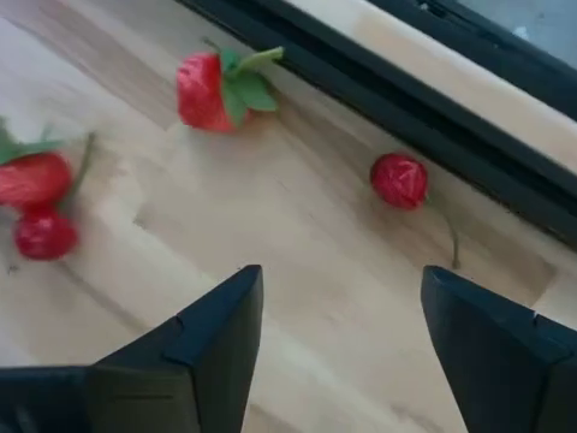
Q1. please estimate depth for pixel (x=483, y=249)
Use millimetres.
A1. 164 mm.

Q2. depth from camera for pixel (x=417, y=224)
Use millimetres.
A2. 171 mm.

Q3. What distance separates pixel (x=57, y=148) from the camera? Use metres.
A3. 0.216 m.

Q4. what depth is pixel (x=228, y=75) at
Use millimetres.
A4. 150 mm.

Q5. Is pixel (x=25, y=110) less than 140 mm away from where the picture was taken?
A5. No.

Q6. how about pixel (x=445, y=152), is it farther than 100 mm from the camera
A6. Yes.

